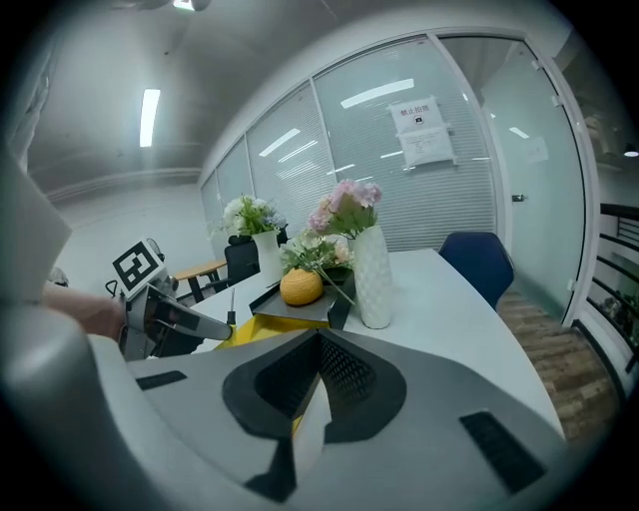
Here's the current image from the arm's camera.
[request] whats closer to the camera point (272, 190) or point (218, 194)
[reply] point (272, 190)
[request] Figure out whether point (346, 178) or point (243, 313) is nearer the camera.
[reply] point (243, 313)
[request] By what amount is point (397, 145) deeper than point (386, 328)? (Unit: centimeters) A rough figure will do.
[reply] 54
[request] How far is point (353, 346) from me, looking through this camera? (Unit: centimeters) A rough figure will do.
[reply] 8
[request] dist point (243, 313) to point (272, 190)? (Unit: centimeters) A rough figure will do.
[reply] 149
